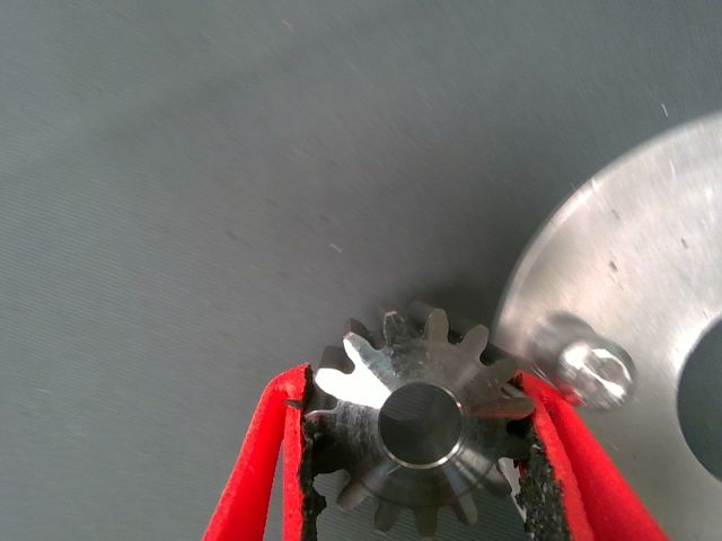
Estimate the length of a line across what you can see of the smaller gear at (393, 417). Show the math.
Actual size: about 3.7 cm
Opposite edges: (310, 405), (510, 434)
Apparent size = sqrt((510 - 310)^2 + (434 - 405)^2) = 202 px
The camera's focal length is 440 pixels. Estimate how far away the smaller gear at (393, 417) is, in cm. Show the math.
Distance = focal length * actual size / apparent size = 440 * 3.7 / 202 = 8.1 cm
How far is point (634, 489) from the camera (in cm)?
11.6
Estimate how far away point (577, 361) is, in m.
0.107
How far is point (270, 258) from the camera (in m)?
0.126
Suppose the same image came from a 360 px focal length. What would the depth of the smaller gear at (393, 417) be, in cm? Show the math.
Distance = focal length * actual size / apparent size = 360 * 3.7 / 202 = 6.6 cm
